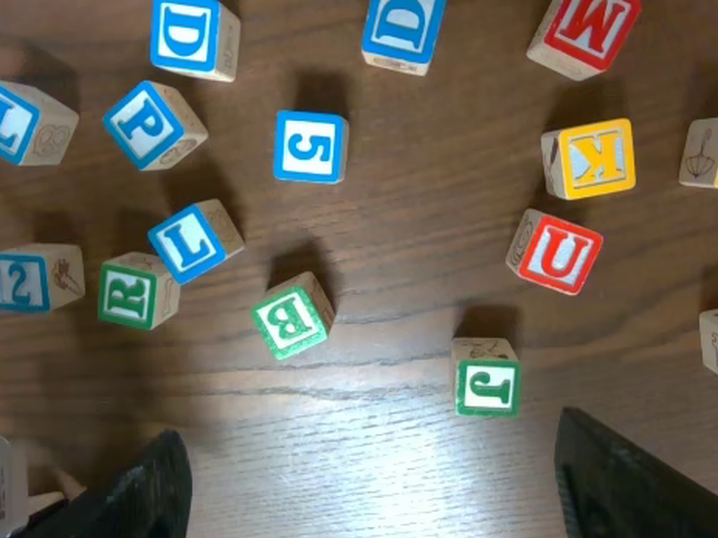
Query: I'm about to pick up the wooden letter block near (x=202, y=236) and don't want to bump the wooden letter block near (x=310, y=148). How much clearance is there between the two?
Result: 38 millimetres
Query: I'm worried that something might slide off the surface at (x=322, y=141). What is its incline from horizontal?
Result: 1°
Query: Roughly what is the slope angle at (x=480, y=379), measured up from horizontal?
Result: 1°
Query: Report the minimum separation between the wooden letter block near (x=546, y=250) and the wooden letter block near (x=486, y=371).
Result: 36 millimetres
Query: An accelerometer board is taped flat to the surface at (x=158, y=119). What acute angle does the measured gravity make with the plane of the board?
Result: 88°
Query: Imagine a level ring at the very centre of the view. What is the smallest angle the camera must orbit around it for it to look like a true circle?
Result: 13°
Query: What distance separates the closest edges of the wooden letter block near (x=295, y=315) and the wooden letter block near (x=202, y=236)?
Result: 24 millimetres
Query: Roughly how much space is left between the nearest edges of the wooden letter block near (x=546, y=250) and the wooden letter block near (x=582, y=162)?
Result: 8 millimetres
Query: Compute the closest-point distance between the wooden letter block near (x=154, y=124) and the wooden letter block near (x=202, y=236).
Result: 22 millimetres
